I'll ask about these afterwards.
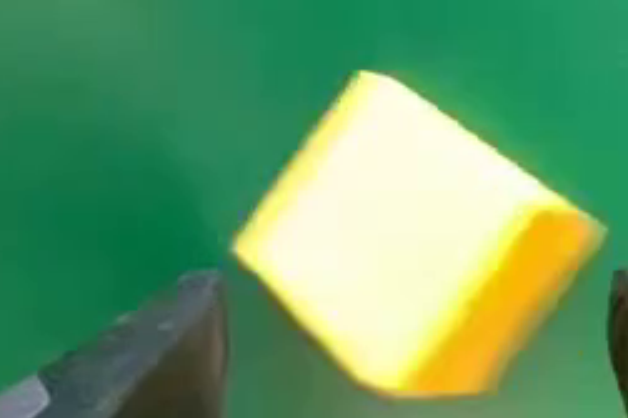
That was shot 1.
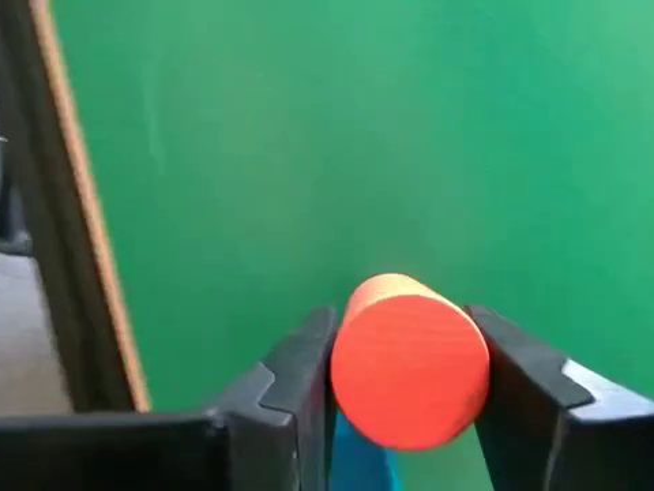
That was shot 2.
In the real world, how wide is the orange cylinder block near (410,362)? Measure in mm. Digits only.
30
